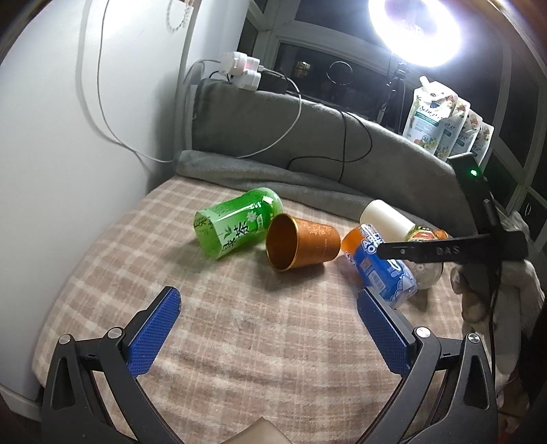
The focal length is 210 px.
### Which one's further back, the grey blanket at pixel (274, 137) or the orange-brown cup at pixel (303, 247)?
The grey blanket sits farther back.

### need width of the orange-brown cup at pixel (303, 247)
About 5.8 centimetres, judging by the image.

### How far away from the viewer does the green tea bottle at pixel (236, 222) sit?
It's 24.1 centimetres away.

